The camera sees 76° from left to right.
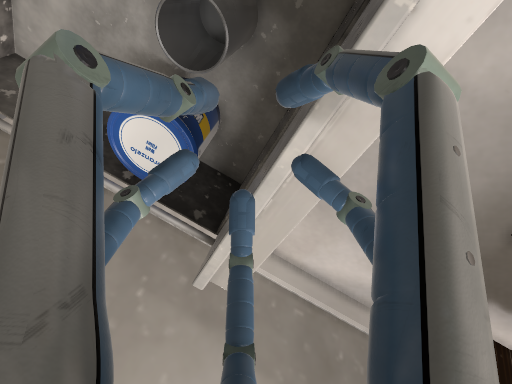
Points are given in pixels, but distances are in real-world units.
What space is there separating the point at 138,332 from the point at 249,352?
80.9 cm

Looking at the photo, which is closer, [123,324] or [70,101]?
[70,101]

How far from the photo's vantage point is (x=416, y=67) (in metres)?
0.07

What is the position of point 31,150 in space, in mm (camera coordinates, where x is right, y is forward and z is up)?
(-36, 52, 7)

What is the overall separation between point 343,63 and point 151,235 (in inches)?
39.71

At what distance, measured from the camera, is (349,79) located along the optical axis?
9.7cm

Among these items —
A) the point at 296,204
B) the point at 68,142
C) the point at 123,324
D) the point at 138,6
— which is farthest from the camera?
the point at 123,324

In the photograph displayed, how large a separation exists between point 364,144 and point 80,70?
0.637 feet

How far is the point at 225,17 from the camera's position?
0.29 metres

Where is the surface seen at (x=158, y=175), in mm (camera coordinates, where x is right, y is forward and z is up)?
(-47, 159, 8)

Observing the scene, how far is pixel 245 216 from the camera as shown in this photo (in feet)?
0.59

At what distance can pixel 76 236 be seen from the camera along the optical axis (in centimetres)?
4.7

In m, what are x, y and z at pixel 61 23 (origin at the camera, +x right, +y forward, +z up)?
(-0.267, 0.447, 0.231)

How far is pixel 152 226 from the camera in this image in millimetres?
1051

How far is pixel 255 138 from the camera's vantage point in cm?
47.1

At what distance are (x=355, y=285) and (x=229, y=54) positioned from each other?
1032 mm

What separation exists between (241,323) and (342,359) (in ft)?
3.44

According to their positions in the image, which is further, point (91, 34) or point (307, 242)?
point (307, 242)

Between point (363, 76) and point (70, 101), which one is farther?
point (363, 76)

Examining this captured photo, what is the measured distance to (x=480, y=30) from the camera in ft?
2.02

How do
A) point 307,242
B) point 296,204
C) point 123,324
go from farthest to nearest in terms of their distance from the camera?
1. point 307,242
2. point 123,324
3. point 296,204

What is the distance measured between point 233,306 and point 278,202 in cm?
13.5

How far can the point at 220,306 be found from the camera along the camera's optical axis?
979 mm
